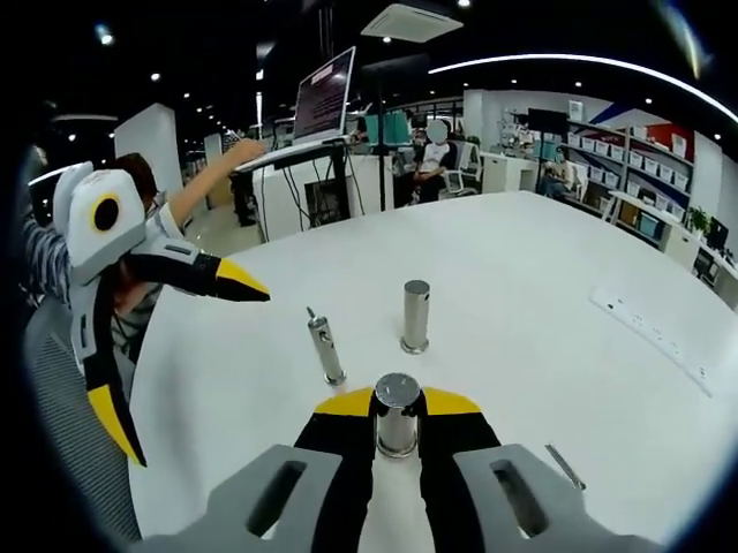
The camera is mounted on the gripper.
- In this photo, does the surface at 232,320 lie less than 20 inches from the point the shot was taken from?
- Yep
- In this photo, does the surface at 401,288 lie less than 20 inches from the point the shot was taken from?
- Yep
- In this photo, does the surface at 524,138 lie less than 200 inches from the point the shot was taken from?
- Yep
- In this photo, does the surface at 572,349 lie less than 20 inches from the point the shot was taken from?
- Yep
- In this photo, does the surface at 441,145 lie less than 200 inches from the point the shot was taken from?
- Yep
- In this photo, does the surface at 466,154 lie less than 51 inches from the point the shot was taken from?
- Nope
